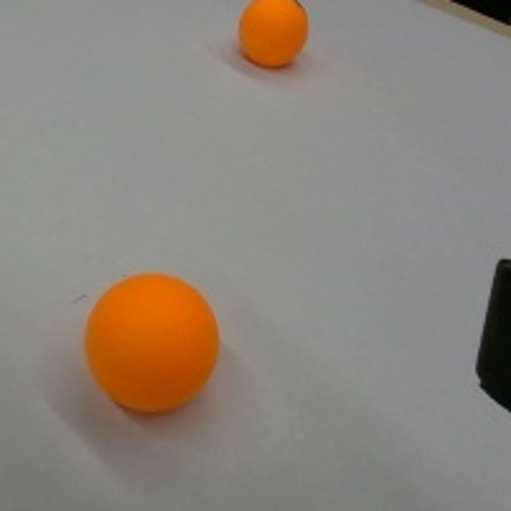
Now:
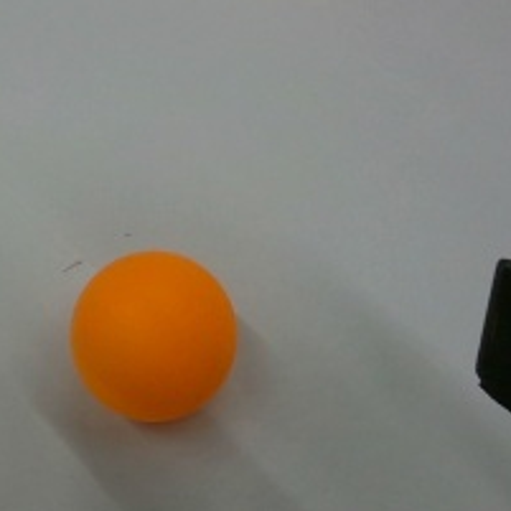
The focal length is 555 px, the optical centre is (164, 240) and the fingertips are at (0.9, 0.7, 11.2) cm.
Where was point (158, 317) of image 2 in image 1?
[159, 318]
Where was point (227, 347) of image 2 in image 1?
[215, 345]
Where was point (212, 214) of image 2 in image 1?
[194, 262]
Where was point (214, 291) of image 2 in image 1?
[203, 303]
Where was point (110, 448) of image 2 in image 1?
[114, 440]
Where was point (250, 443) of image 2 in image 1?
[236, 436]
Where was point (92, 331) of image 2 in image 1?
[103, 336]
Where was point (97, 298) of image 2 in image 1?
[106, 310]
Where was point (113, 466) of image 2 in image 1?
[118, 455]
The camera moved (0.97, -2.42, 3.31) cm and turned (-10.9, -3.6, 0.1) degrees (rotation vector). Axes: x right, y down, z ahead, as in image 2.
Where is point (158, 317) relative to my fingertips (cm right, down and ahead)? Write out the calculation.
Same point in image 1: (159, 318)
Lens distortion: small
Without the rotation = (159, 318) rotated by (10.9, 3.6, -0.1) degrees = (194, 212)
Parallax in y = 212 - 317 = -105 px
Pixels from centre = 212 - 240 = -28 px
Depth = (focal length · move down - pixels from centre · move ahead) / parallax = (555 · (-2.42) - (-28) · 3.31) / (-105) = (-1343.1 - (-92.68)) / (-105) = -1250.42 / (-105) = 11.9 cm
Right of the camera = (x - centre x) · depth / focal length = (158 - 164) · 11.9 / 555 = -0.1 cm
Down from the camera = (y - centre y) · depth / focal length = (317 - 240) · 11.9 / 555 = 1.7 cm
From the fingertips = (right, down, depth) - fingertips = (-0.1, 1.7, 11.9) - (0.9, 0.7, 11.2) = (-1.0, 1.0, 0.7) cm
Between the fingers? maybe
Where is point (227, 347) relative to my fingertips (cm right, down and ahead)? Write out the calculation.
Same point in image 1: (215, 345)
Lens distortion: small
Without the rotation = (215, 345) rotated by (10.9, 3.6, -0.1) degrees = (249, 238)
Parallax in y = 238 - 347 = -109 px
Pixels from centre = 238 - 240 = -2 px
Depth = (focal length · move down - pixels from centre · move ahead) / parallax = (555 · (-2.42) - (-2) · 3.31) / (-109) = (-1343.1 - (-6.62)) / (-109) = -1336.48 / (-109) = 12.3 cm
Right of the camera = (x - centre x) · depth / focal length = (227 - 164) · 12.3 / 555 = 1.4 cm
Down from the camera = (y - centre y) · depth / focal length = (347 - 240) · 12.3 / 555 = 2.4 cm
From the fingertips = (right, down, depth) - fingertips = (1.4, 2.4, 12.3) - (0.9, 0.7, 11.2) = (0.5, 1.7, 1.1) cm
Between the fingers? no
